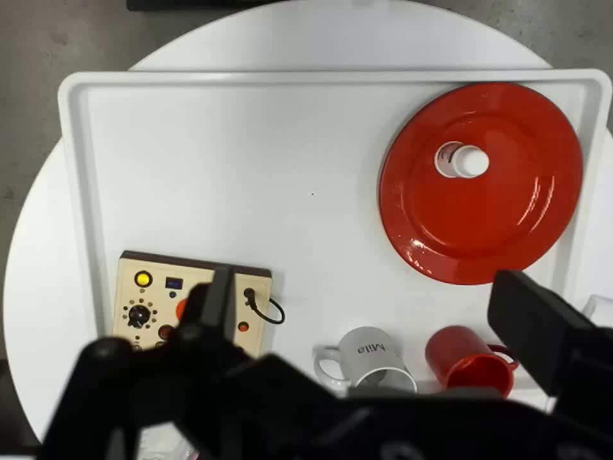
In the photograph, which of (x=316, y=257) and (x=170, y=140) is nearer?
(x=170, y=140)

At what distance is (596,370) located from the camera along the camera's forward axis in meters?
0.101

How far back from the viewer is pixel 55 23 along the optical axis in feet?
3.882

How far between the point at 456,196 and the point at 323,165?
17.8 cm

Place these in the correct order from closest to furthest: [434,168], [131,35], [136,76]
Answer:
[136,76] < [434,168] < [131,35]

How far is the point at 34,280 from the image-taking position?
597 mm

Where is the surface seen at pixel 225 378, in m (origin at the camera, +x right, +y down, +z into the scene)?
(-0.016, 0.030, 0.093)

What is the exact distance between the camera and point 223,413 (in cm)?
9.7

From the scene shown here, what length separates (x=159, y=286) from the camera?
60.5 cm

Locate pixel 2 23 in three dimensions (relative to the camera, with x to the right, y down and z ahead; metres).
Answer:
(-0.791, -0.537, 1.170)

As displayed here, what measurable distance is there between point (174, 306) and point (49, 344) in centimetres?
18.7

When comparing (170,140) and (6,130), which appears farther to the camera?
(6,130)

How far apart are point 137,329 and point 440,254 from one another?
0.419 m

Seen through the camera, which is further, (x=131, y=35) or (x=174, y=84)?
(x=131, y=35)

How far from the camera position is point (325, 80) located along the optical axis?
0.561m

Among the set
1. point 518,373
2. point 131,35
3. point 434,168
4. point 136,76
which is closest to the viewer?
point 136,76

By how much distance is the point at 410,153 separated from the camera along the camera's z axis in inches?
23.29

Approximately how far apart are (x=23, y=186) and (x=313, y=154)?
3.562 ft

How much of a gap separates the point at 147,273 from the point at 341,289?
0.853 feet

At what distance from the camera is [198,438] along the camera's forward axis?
10.9 centimetres

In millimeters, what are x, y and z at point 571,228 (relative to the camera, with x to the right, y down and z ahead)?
(351, -2, 651)

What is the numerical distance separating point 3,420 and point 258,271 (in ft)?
4.697

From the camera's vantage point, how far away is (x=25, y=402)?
64.6cm
